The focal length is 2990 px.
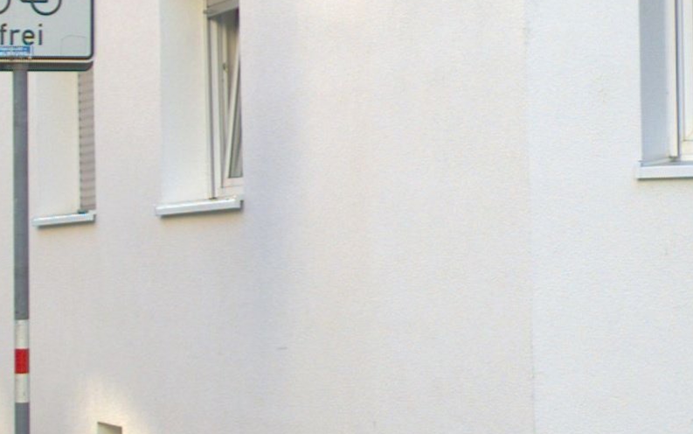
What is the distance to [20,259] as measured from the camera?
20535 millimetres

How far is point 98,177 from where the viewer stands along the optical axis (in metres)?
19.2

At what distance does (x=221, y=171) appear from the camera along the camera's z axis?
1624 cm

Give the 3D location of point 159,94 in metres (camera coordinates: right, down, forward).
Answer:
(-1.05, -0.68, 16.80)

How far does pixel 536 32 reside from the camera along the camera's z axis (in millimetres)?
11135

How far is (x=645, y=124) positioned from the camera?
35.7 ft

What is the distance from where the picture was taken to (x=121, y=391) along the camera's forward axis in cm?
1776

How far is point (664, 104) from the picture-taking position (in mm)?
10867

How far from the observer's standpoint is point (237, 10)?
1622 centimetres

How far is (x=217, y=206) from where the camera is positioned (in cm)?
1621
